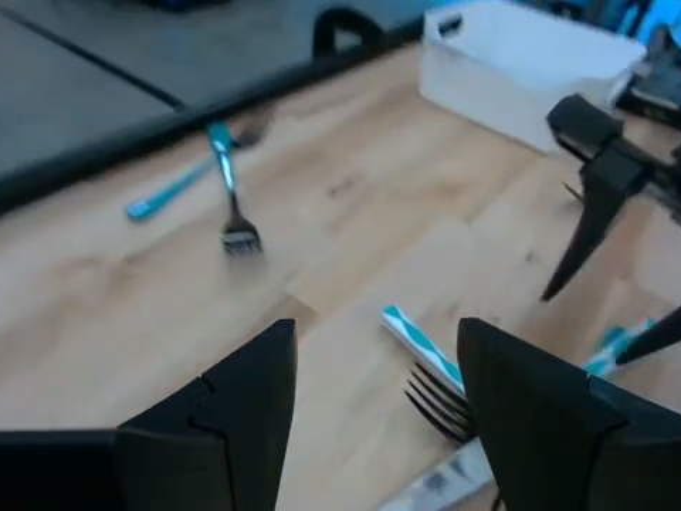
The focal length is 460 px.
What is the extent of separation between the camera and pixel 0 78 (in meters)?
2.299

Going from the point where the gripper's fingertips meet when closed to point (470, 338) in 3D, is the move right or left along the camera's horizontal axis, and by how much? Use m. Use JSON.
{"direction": "right", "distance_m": 0.019}

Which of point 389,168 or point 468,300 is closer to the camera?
point 468,300

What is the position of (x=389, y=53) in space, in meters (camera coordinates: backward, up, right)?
(-0.604, 0.265, 0.064)

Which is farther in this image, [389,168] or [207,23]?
[207,23]

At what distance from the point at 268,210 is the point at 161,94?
226.4cm

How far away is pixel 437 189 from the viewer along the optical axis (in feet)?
1.301

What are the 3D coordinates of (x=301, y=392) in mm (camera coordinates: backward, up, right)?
(-250, -75, -21)

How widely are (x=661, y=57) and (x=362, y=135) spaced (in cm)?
46.2

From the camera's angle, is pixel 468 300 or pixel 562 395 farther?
pixel 468 300

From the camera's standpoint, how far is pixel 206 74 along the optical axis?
2505 mm

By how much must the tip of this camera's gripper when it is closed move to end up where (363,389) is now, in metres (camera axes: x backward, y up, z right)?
(-0.145, -0.054, 0.004)

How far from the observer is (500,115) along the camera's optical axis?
464mm

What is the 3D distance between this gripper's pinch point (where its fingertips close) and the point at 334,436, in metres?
0.145

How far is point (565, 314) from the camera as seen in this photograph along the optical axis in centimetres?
30.7

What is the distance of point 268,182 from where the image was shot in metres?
0.385

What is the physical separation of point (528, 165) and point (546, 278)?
0.151 meters

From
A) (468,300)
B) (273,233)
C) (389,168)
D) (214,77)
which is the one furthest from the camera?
(214,77)

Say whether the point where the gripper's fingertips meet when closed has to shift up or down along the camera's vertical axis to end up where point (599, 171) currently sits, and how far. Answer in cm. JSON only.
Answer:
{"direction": "up", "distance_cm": 6.5}

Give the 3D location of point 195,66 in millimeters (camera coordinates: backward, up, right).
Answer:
(-2572, 1063, -817)

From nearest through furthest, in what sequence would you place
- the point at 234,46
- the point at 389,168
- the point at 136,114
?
the point at 389,168, the point at 136,114, the point at 234,46

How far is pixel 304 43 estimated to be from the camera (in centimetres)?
292.6

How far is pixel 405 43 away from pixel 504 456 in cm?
63.6

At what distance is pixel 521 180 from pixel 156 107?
7.132 ft

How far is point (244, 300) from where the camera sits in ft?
0.959

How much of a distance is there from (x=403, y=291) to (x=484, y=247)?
0.082 m

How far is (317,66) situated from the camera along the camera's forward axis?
1.735 ft
